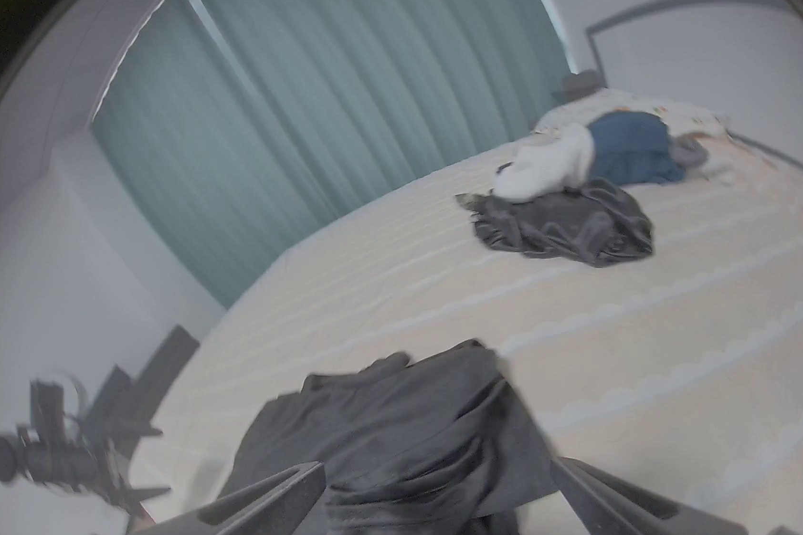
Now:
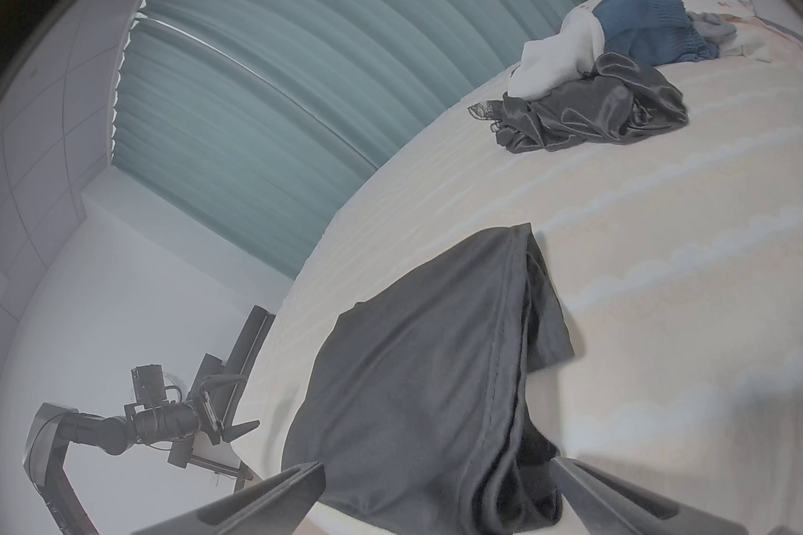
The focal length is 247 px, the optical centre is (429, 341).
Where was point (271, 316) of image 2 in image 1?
[194, 343]
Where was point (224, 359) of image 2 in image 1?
[134, 376]
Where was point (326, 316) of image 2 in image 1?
[266, 370]
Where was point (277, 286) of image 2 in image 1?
[206, 310]
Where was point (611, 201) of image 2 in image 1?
[585, 324]
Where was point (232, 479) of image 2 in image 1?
[126, 516]
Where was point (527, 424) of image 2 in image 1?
out of view
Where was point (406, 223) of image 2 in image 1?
[369, 290]
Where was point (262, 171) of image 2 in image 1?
[223, 185]
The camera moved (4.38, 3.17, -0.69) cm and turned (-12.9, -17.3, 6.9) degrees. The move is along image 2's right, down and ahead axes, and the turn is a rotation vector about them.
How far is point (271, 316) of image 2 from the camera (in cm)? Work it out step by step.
In image 1: (194, 343)
Lens distortion: too large to triangulate
Depth: about 225.8 cm
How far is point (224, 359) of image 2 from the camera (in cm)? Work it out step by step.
In image 1: (134, 376)
Lens distortion: too large to triangulate
Depth: about 195.0 cm
